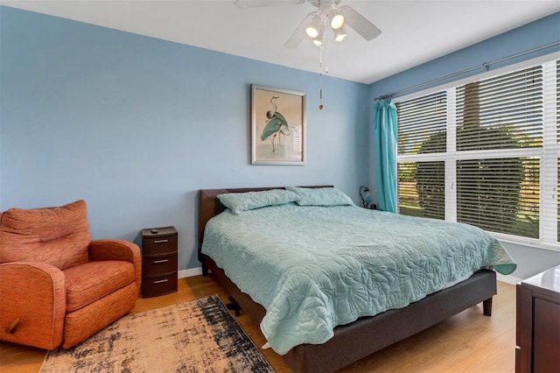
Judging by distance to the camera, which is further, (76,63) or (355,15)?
(76,63)

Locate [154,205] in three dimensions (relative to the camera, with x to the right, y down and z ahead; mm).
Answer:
(-1337, 200, 2770)

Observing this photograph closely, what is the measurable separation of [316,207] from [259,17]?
2.04 m

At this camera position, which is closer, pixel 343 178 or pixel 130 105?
pixel 130 105

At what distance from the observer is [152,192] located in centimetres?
276

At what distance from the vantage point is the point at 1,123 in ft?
7.18

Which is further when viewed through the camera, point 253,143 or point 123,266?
point 253,143

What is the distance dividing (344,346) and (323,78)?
344 cm

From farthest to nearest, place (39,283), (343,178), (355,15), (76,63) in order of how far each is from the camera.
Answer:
(343,178) → (76,63) → (355,15) → (39,283)

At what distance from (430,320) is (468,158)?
88.2 inches

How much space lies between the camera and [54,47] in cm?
236

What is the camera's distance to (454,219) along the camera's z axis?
3.23m

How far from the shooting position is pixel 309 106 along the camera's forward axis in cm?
368

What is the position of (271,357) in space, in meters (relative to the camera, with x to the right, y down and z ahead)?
(-0.05, 1.07, 1.62)

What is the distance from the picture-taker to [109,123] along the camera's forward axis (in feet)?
8.43

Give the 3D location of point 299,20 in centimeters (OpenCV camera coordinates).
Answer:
(18, -154, 241)

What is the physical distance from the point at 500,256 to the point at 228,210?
2.40 m

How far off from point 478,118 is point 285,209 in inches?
96.2

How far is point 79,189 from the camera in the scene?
246 centimetres

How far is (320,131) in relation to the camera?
3811mm

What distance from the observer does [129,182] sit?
266 cm

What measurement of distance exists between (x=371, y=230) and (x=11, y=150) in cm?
307

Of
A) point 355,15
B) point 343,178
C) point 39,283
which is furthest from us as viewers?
point 343,178
